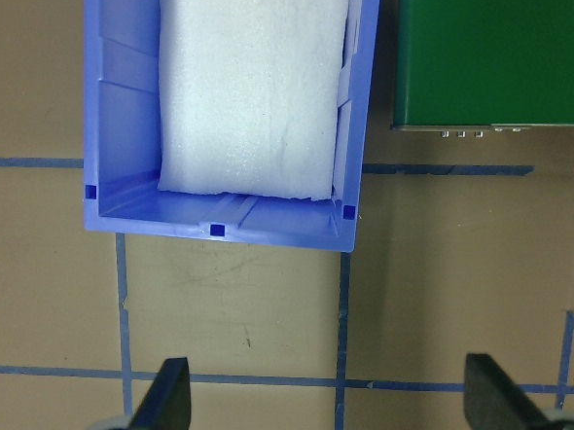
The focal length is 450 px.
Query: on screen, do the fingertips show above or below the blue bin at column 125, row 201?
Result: Below.
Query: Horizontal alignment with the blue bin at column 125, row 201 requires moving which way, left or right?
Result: Left.
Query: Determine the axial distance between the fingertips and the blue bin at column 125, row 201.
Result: 8.4 inches.
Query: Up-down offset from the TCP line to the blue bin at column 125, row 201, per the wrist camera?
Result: 1.5 inches up.
